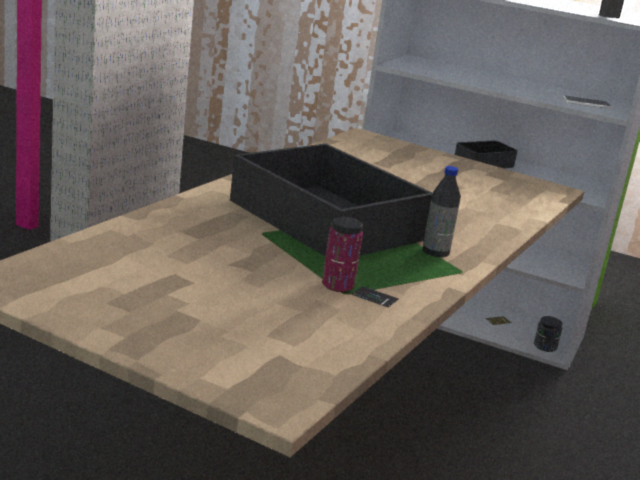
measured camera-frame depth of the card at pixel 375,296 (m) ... 2.0
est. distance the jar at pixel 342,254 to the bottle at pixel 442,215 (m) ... 0.3
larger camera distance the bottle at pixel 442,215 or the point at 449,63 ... point at 449,63
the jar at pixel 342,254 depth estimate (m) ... 1.9
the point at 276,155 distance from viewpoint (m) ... 2.4
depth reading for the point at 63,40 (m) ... 3.2
